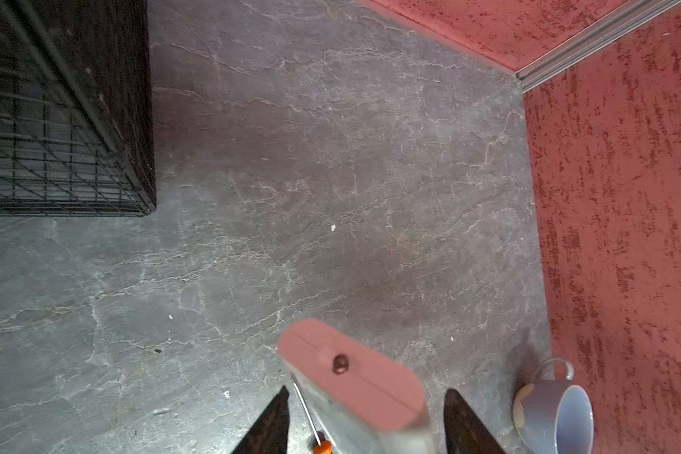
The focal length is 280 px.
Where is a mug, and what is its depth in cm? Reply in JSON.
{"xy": [553, 413], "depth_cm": 39.4}
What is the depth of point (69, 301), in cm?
20.5
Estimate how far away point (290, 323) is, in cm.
28.4
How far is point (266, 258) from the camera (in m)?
0.280
